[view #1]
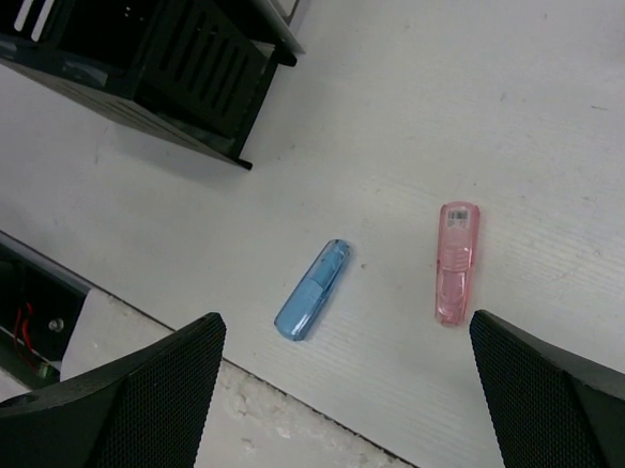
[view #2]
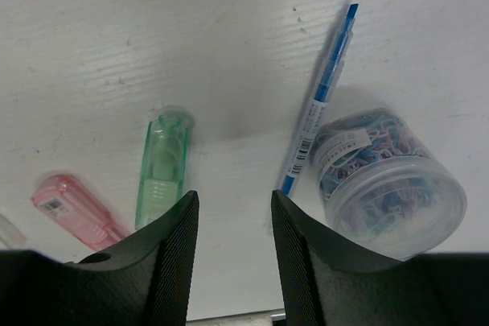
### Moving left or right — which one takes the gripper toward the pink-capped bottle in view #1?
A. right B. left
A

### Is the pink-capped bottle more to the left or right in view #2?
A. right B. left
B

